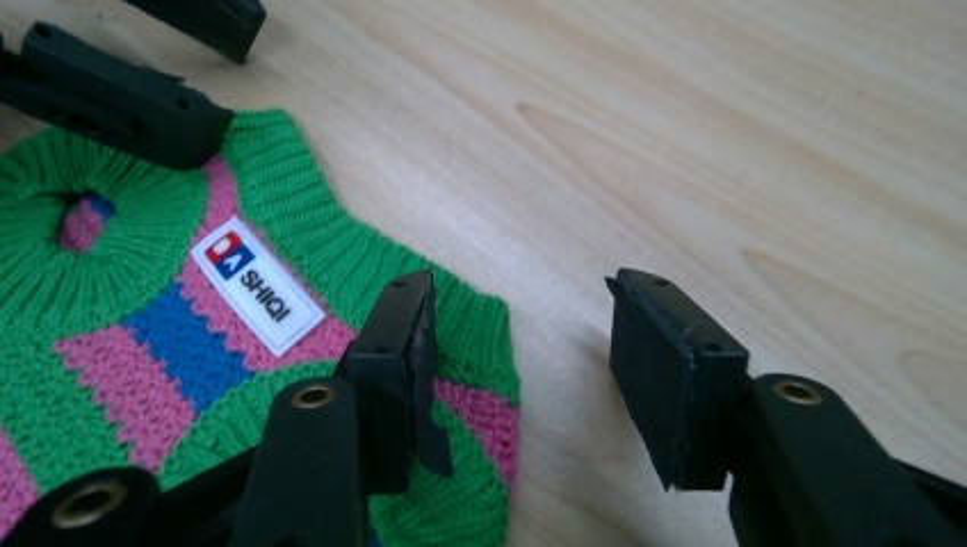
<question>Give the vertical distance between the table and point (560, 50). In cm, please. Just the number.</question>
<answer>0.0</answer>
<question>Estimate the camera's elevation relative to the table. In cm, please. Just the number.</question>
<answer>11.3</answer>
